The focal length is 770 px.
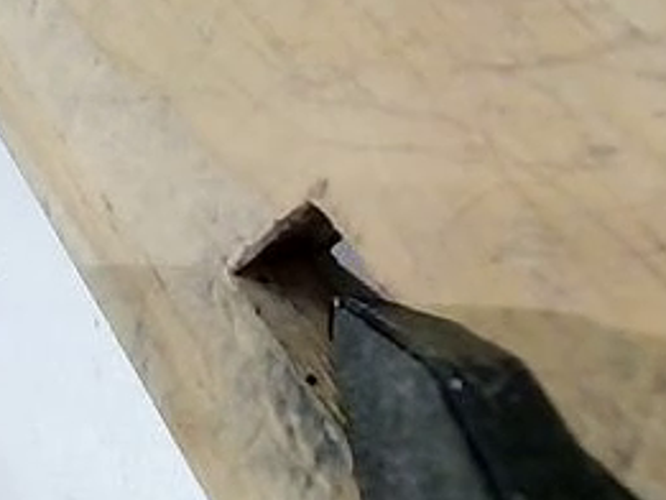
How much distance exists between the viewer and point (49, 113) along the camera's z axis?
0.116 m

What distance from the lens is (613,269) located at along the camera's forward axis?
0.298 ft

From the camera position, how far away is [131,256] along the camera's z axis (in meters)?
0.108

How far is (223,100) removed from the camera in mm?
107

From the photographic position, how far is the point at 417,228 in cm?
9.8

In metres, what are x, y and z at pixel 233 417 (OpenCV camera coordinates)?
(-0.013, 0.022, 0.101)

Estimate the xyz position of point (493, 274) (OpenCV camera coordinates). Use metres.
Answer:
(0.018, 0.003, 0.094)

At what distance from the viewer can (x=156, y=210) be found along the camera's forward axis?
4.27 inches

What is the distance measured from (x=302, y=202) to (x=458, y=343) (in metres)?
0.035

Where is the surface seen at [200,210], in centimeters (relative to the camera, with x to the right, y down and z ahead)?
(-1.8, -0.6, 10.6)

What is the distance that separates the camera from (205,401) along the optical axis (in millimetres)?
102

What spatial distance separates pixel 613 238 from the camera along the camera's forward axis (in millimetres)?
91

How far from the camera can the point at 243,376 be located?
0.332ft

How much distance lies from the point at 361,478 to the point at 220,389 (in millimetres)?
26

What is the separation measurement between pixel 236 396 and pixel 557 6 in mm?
60
